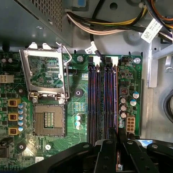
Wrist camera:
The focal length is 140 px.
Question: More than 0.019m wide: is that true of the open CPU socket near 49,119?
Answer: Yes.

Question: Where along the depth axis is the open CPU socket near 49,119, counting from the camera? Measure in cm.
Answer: 18.4cm.

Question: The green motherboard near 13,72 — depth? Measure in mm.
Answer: 180mm.

